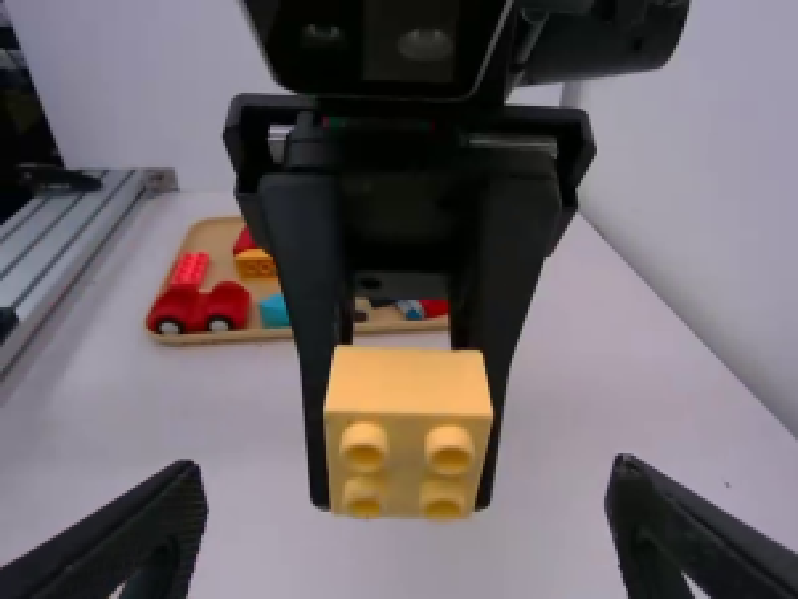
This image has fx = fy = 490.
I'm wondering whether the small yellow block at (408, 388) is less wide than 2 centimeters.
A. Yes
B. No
B
